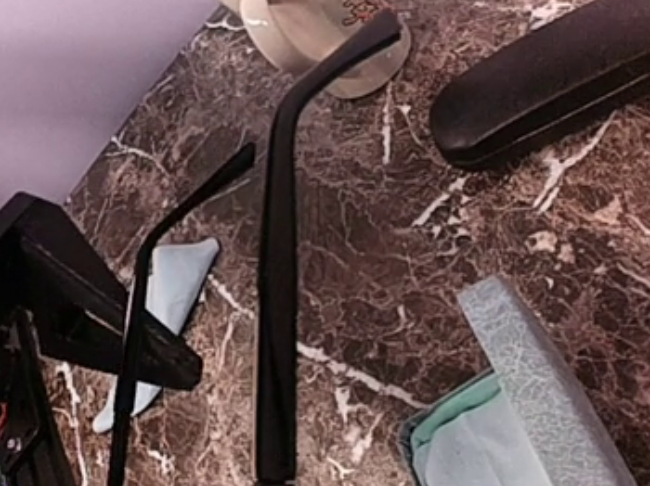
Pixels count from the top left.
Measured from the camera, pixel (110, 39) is 66.0 cm away.
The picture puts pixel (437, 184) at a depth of 35.8 cm.
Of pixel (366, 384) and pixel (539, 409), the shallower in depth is pixel (539, 409).
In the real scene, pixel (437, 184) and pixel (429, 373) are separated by 11.1 cm, point to point.
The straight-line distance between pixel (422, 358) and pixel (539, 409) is 13.5 cm.
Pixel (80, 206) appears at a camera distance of 63.3 cm.
